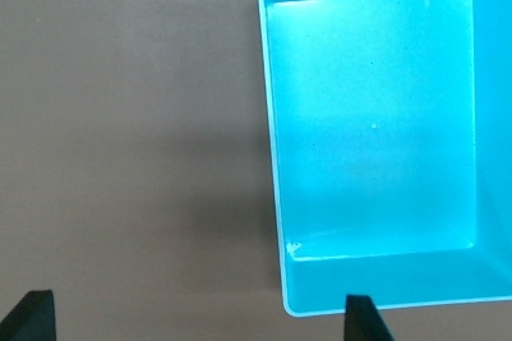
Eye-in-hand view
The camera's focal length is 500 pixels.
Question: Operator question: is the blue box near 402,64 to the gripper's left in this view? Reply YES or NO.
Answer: NO

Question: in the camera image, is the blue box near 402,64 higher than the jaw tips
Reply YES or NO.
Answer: YES

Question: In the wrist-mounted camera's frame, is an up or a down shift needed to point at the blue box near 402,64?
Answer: up

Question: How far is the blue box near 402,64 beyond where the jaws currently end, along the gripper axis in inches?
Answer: 14.9 inches

